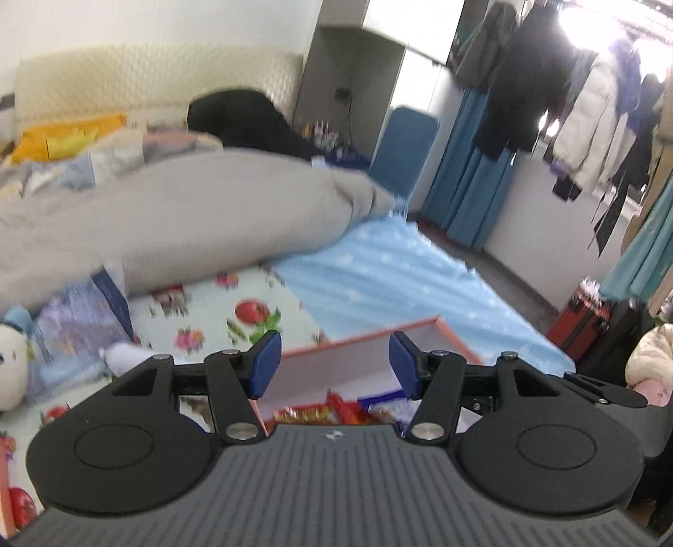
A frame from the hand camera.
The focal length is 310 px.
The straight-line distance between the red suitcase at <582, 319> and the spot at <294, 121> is 7.0ft.
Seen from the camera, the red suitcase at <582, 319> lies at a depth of 4.2ft.
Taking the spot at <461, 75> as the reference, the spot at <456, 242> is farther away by 3.9ft.
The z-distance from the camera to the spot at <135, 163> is 2.5ft.
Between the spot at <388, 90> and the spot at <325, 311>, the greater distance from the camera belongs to the spot at <388, 90>.
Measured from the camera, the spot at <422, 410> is 0.2ft away.
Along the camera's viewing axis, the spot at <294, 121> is 6.4ft out.
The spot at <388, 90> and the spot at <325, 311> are 5.4ft apart.
